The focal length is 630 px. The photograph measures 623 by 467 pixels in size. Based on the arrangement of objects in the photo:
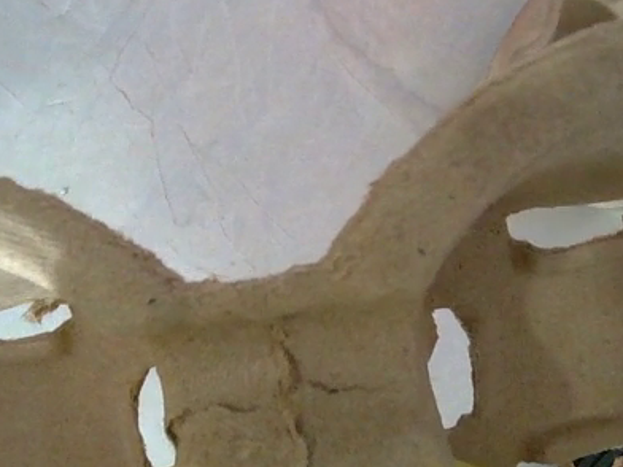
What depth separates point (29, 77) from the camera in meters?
0.352

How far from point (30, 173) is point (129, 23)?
0.102 metres

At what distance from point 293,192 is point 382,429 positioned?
0.933ft

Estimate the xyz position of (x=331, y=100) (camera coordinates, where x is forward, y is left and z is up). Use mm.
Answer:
(357, -11, 75)

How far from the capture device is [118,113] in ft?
1.149

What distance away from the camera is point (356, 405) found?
0.215 ft

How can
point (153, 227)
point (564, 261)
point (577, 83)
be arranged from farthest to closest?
1. point (153, 227)
2. point (564, 261)
3. point (577, 83)

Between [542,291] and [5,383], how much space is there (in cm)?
9.3

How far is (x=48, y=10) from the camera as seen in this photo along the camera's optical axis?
36.1 centimetres

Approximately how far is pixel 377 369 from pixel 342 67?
0.315m

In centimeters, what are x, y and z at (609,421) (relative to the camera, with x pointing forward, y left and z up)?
(11.2, -5.4, -3.4)

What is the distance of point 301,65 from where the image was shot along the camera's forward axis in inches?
14.19

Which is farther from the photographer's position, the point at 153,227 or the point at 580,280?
the point at 153,227

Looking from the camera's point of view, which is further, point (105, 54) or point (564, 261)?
point (105, 54)

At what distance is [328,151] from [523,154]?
287mm

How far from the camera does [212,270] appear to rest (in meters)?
0.335

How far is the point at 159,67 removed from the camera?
35.7 centimetres

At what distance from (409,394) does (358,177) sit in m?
0.287

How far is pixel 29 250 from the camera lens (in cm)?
6.7

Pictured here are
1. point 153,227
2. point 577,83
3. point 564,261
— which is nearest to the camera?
point 577,83

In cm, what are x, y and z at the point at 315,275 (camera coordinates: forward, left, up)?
(6.6, 0.0, -0.4)

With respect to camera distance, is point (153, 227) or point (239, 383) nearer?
point (239, 383)

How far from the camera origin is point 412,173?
6.6 centimetres
